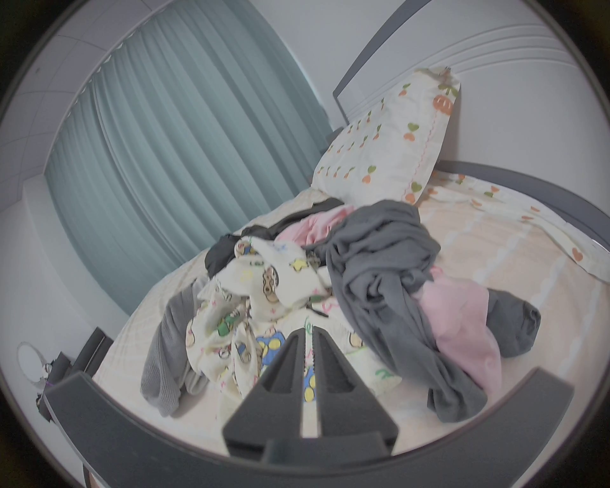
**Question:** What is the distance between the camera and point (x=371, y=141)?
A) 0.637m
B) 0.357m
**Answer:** B

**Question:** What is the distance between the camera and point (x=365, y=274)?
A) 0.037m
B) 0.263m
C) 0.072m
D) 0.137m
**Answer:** D

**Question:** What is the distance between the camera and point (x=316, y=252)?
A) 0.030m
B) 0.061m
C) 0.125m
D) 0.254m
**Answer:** D

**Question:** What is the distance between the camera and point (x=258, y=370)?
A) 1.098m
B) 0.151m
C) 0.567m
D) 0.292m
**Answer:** B

